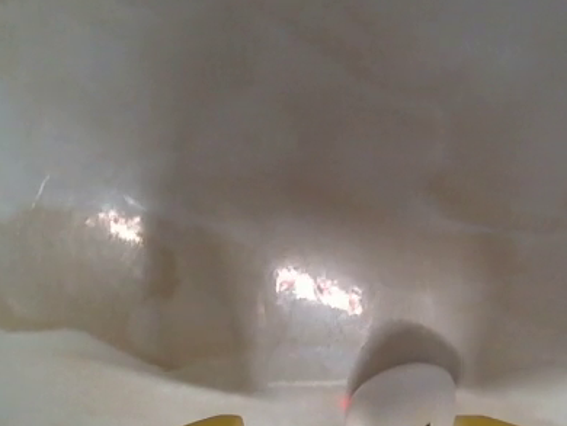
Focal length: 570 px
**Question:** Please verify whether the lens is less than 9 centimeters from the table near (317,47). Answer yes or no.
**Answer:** yes

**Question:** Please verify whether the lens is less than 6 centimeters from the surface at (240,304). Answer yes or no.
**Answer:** no

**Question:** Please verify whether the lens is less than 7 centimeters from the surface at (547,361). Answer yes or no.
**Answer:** no

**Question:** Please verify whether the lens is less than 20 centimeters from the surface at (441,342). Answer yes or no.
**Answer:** yes

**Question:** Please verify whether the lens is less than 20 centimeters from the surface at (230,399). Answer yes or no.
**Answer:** yes

